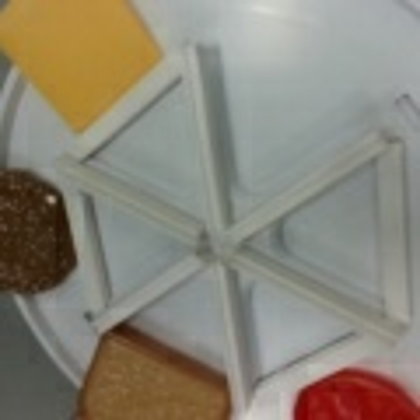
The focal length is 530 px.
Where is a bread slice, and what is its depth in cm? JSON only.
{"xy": [131, 376], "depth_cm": 29.0}
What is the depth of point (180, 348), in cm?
29.4
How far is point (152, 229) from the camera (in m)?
0.276
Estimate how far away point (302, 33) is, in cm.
22.6
